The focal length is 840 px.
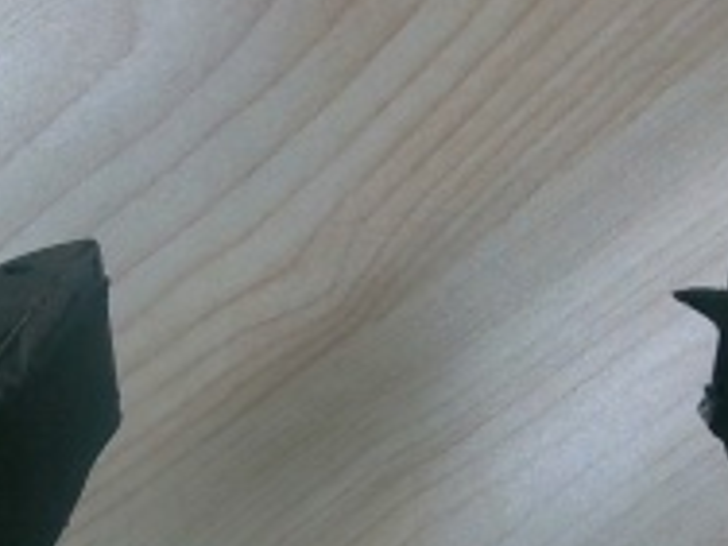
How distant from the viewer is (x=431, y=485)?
0.164 meters

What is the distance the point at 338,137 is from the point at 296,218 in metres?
0.019

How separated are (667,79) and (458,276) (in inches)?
2.43

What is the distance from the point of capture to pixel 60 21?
168mm

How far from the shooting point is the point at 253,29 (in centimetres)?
17.1

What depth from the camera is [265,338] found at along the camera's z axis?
164mm

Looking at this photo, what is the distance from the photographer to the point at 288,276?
166 mm

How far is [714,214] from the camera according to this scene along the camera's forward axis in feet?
0.576

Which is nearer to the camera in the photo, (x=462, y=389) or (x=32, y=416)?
(x=32, y=416)

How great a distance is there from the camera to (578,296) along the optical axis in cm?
17.1

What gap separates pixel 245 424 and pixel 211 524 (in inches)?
0.80

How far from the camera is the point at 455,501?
0.164m

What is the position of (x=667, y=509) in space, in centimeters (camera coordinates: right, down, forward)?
(6.1, 4.8, 16.7)

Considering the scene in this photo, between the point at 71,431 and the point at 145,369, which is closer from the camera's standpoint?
the point at 71,431

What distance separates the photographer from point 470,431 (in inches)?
6.52

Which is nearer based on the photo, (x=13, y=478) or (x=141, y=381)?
(x=13, y=478)

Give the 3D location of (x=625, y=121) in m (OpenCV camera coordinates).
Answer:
(0.054, -0.031, 0.176)

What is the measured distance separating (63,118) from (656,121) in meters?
0.120

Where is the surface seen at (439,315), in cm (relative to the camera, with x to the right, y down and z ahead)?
(1.5, 0.9, 16.8)

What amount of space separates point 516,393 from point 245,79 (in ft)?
0.272

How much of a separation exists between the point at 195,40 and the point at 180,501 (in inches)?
3.57
